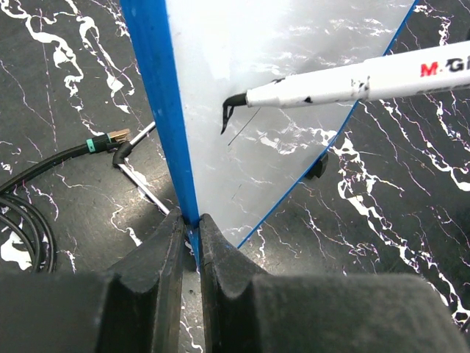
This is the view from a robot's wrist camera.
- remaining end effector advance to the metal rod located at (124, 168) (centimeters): 12.5
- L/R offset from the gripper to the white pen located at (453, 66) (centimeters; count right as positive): 5.7
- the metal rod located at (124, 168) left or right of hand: left
